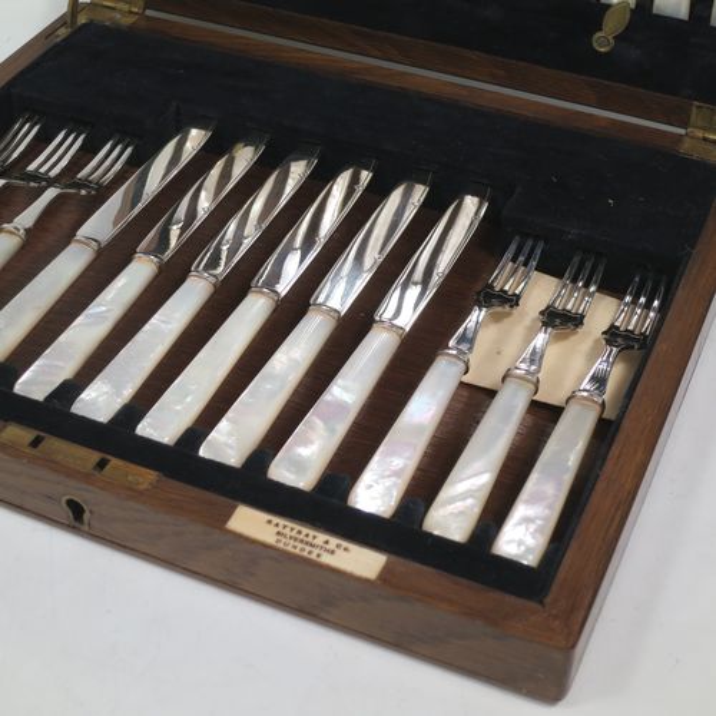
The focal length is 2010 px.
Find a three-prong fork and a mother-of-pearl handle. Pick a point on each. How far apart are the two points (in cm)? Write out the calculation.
Three-prong fork: at (576, 428), depth ≈ 89.1 cm
Mother-of-pearl handle: at (334, 411), depth ≈ 89.7 cm
Difference in the image plane ≈ 10.7 cm
Depth difference = 89.7 - 89.1 = 0.6 cm
Distance = sqrt(difference in the image plane^2 + depth difference^2) = sqrt(10.7^2 + 0.6^2) = 10.7 cm
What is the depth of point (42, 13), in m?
1.249
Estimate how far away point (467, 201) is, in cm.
101.7
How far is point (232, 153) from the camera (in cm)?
105.6
